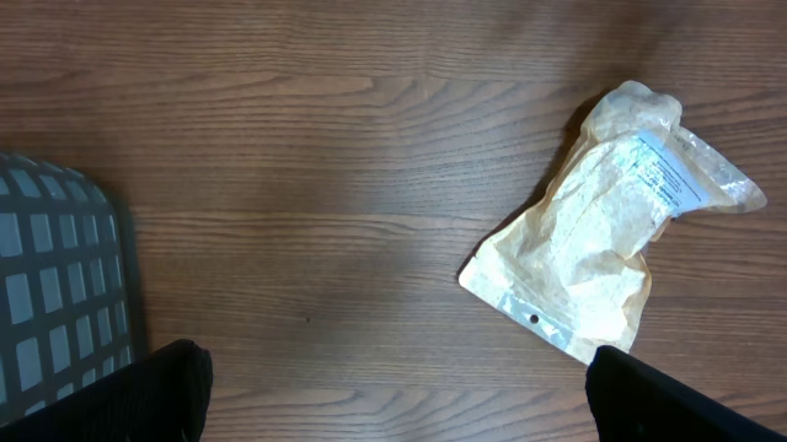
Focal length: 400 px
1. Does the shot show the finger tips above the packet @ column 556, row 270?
no
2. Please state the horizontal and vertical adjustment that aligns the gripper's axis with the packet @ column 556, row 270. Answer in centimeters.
13.4 cm right, then 11.0 cm down
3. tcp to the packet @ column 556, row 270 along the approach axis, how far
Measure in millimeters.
209 mm
